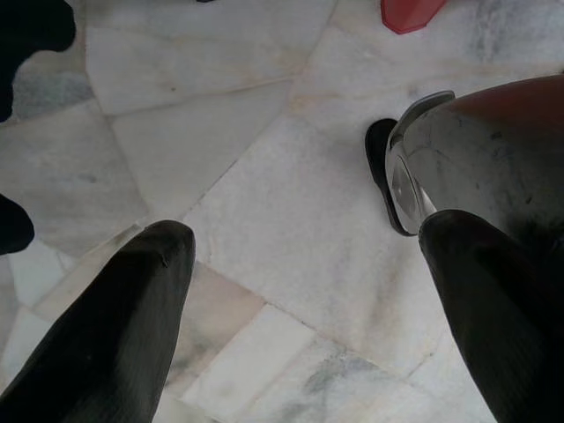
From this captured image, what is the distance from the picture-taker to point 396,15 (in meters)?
0.507

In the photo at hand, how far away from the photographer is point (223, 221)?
64.2 cm

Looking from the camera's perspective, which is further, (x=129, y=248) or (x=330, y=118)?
(x=330, y=118)

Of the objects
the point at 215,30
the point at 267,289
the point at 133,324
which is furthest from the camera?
the point at 267,289

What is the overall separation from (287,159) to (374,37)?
232 millimetres

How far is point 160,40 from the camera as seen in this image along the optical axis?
59.2cm

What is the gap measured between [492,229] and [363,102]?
1.734 ft

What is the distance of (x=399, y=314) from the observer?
638mm

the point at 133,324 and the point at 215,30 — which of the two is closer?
the point at 133,324

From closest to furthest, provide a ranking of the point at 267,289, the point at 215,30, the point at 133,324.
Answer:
the point at 133,324 < the point at 215,30 < the point at 267,289

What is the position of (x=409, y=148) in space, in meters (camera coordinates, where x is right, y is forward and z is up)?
(0.084, 0.243, 0.042)

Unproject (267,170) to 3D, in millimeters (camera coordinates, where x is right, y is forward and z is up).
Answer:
(-31, 614, 68)

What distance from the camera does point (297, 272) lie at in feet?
2.115

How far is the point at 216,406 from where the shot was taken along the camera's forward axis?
730 millimetres

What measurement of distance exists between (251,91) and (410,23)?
0.256 metres

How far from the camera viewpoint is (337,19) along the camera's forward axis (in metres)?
0.553

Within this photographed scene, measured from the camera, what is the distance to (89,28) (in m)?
0.599

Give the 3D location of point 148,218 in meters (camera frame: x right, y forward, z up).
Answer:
(-0.253, 0.660, -0.015)

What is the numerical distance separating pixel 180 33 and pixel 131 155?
224 mm

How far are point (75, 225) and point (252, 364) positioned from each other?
0.431m

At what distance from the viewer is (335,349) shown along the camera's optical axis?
667 millimetres

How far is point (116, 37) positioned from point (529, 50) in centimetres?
65.0
